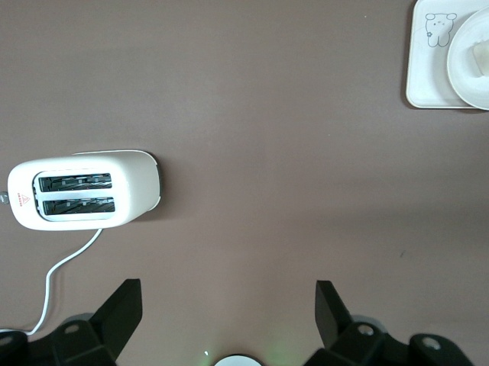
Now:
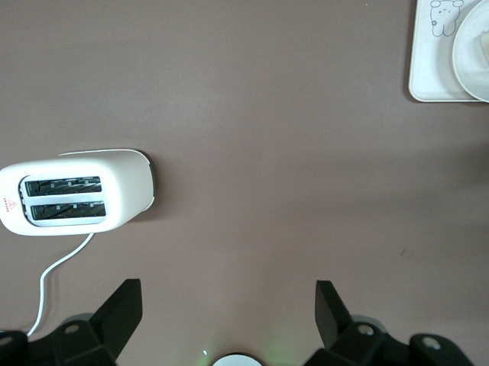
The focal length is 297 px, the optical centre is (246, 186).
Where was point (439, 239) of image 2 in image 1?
[438, 242]
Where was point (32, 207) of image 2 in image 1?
[44, 202]
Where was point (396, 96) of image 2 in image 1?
[394, 102]
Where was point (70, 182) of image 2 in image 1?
[81, 180]
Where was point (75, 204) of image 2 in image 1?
[84, 202]
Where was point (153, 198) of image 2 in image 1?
[160, 198]
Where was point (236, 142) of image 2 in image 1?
[240, 144]
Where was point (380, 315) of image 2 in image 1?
[380, 317]
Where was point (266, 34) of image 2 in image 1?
[270, 43]
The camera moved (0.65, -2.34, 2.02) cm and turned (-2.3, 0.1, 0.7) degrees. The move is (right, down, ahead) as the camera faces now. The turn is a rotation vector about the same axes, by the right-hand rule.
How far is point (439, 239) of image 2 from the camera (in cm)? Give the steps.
In image 1: (438, 242)
Lens distortion: small
Corrected for the turn = (438, 242) rotated by (2.3, -0.1, -0.7) degrees = (437, 227)
Shift in y = 227 - 239 = -12 px
Pixels from centre = 227 - 186 = 41 px
Depth = (focal length × move down - pixels from centre × move ahead) / shift = (297 × (-2.34) - 41 × 2.02) / (-12) = (-694.98 - 82.82) / (-12) = -777.8 / (-12) = 64.8 cm
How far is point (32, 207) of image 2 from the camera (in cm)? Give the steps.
In image 1: (44, 202)
Lens distortion: small
Corrected for the turn = (44, 202) rotated by (2.3, -0.1, -0.7) degrees = (44, 193)
Shift in y = 193 - 207 = -14 px
Pixels from centre = 193 - 186 = 7 px
Depth = (focal length × move down - pixels from centre × move ahead) / shift = (297 × (-2.34) - 7 × 2.02) / (-14) = (-694.98 - 14.14) / (-14) = -709.12 / (-14) = 50.7 cm
